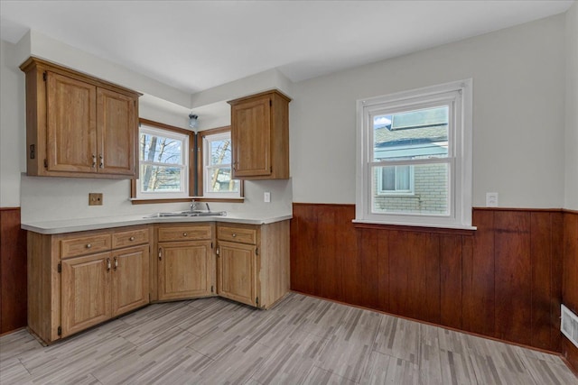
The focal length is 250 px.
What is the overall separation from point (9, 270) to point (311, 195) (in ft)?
8.94

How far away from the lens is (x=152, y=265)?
251 centimetres

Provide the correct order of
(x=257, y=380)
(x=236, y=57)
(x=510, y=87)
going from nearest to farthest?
(x=257, y=380)
(x=510, y=87)
(x=236, y=57)

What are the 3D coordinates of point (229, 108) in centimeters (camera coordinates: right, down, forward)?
(-75, -107, 313)

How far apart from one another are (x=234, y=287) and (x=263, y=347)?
799 millimetres

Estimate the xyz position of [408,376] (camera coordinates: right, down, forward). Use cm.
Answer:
(76, 117, 157)

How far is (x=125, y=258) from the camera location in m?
2.27

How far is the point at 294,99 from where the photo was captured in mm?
2822

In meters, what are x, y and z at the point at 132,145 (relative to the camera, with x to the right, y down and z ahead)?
(-1.63, -0.49, 2.56)

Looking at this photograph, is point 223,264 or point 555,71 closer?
point 555,71

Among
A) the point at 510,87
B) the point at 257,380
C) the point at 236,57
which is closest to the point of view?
the point at 257,380

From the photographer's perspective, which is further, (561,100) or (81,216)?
(81,216)

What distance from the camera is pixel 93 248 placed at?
206cm

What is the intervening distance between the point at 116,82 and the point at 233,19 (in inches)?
55.0

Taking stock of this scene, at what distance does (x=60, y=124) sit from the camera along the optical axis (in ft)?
6.76

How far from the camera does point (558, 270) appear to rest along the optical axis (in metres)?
1.76

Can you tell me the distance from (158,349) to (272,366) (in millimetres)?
878

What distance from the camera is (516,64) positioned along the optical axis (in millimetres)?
1868

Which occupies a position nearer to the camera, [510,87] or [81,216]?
[510,87]

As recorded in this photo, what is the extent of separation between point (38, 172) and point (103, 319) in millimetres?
1324

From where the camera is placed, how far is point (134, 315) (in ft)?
7.66

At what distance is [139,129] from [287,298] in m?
2.61

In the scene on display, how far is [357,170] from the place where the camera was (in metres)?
2.46
